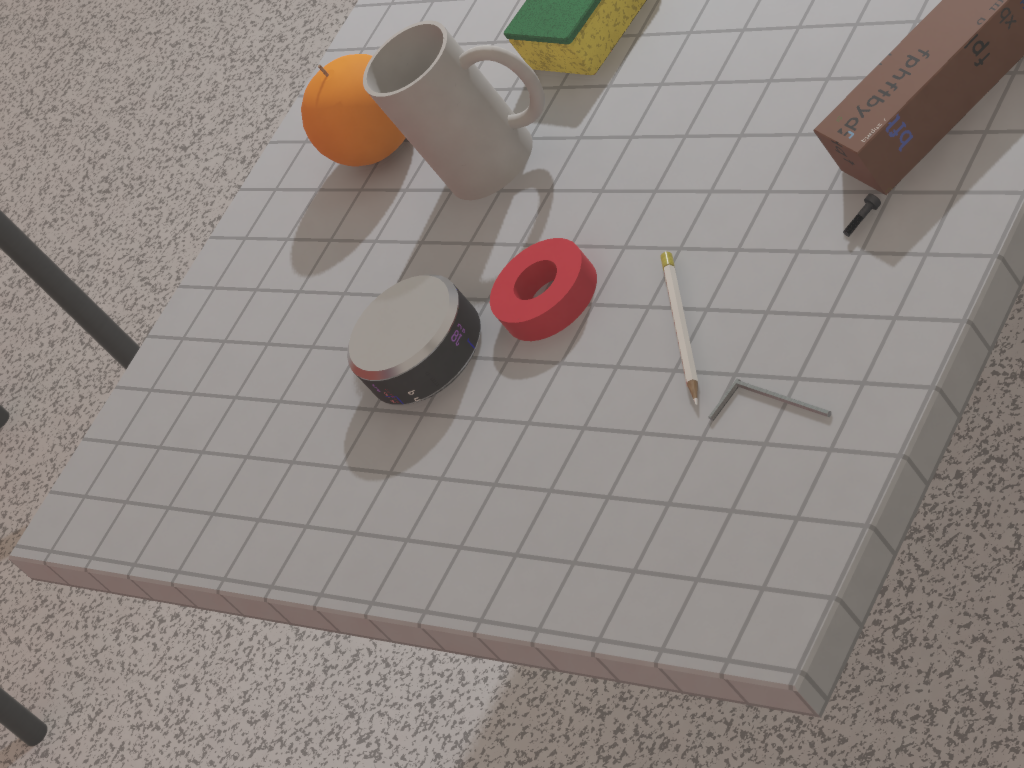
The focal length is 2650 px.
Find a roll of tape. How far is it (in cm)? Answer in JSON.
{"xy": [551, 302], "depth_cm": 163.8}
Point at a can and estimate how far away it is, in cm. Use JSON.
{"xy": [414, 339], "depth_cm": 166.5}
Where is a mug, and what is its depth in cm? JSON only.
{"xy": [454, 107], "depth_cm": 173.3}
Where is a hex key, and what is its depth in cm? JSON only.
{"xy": [765, 393], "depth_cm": 150.4}
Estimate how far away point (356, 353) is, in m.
1.69
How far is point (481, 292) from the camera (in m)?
1.72
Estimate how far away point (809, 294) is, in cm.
154.0
